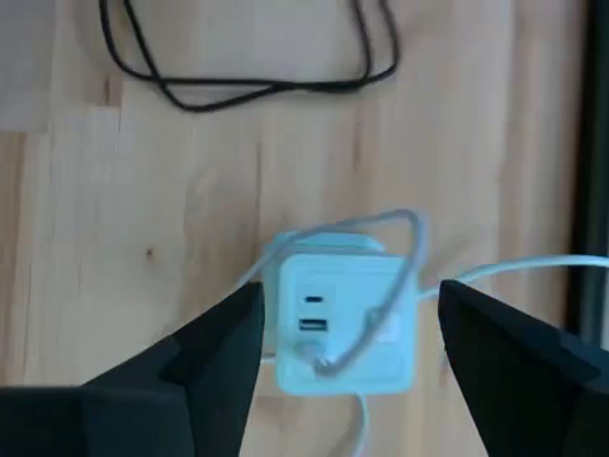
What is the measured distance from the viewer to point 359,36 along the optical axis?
0.279m

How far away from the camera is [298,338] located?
192 mm

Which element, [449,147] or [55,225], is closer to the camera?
[55,225]

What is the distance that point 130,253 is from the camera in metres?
0.268

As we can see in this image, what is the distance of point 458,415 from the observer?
289mm

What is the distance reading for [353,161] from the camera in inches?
11.03

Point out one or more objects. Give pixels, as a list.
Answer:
- white USB cable [409, 273]

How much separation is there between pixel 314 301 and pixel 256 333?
10.0cm

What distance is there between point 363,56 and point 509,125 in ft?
0.380

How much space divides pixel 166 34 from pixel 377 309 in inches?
8.56

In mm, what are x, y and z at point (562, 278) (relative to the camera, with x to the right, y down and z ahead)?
(190, 37, 295)

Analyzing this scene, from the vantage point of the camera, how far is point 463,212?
28.8 centimetres

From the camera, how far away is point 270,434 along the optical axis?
0.910 feet

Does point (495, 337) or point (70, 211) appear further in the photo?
point (70, 211)

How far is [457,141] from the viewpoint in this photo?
0.941ft

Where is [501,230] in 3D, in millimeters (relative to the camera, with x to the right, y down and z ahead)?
(142, 1, 291)

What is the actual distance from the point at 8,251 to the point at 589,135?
397 mm
